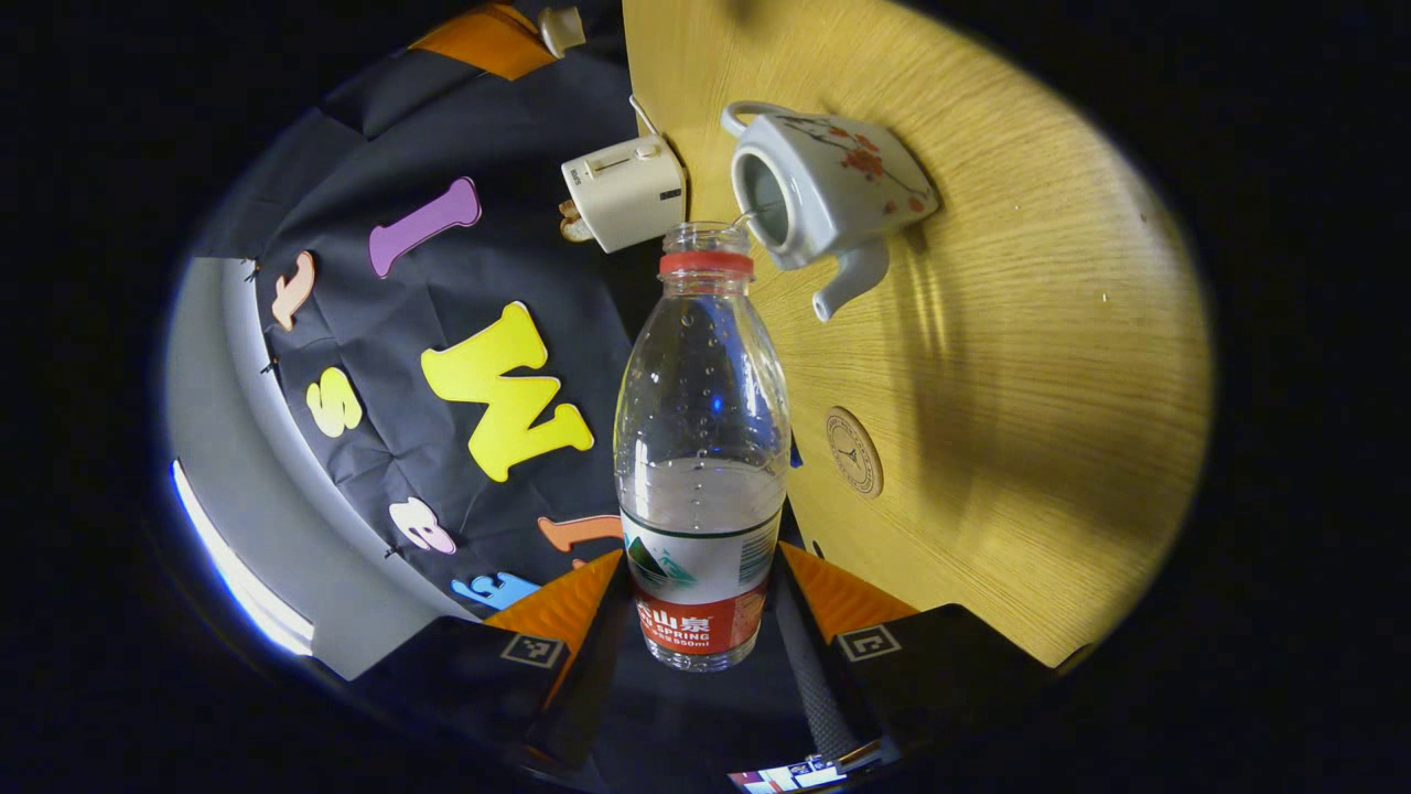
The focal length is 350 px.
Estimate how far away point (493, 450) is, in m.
0.630
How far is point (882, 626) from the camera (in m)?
0.065
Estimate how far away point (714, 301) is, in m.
0.098
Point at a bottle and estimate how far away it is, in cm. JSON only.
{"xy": [702, 400], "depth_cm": 9.4}
